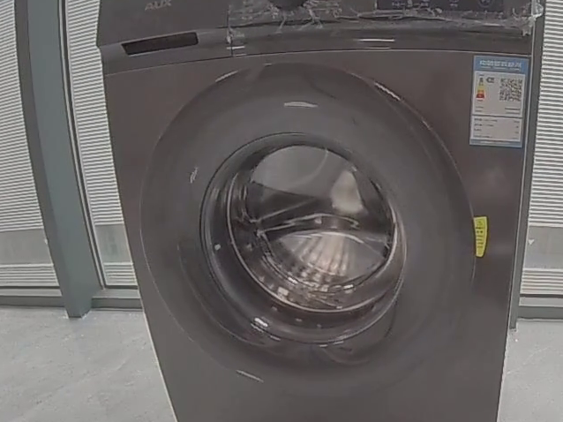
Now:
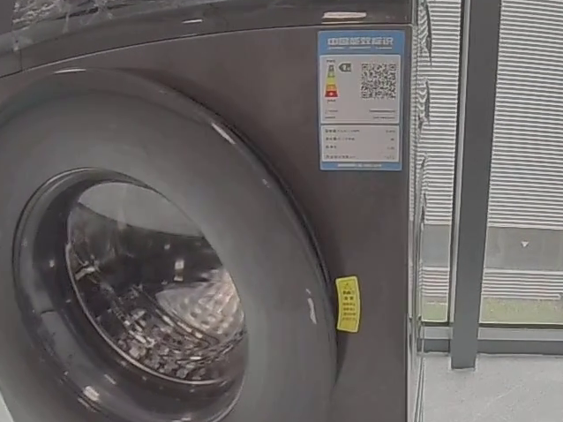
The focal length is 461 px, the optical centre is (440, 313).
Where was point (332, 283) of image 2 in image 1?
[467, 224]
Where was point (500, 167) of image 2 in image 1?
[535, 158]
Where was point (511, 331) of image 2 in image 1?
[547, 299]
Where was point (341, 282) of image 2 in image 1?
[477, 220]
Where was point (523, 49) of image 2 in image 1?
[558, 59]
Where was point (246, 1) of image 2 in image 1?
[427, 31]
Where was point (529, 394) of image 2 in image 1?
out of view
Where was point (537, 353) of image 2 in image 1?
out of view
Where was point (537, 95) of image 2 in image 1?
out of view
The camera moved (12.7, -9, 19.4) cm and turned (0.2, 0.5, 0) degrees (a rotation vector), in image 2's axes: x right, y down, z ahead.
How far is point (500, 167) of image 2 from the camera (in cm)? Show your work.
In image 1: (535, 158)
Lens distortion: too large to triangulate
Depth ≈ 111.8 cm
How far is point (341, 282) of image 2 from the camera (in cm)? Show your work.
In image 1: (477, 220)
Lens distortion: small
Without the rotation = (477, 220) rotated by (-0.2, -0.5, 0) degrees = (473, 222)
Shift in x = 473 − 341 = 132 px
Pixels from centre = 473 − 440 = 33 px
Depth = (focal length × move right − pixels from centre × move ahead) ÷ shift = (461 × 12.7 − 33 × 19.4) ÷ 132 = (5854.7 − 640.2) ÷ 132 = 5214.5 ÷ 132 = 39.5 cm
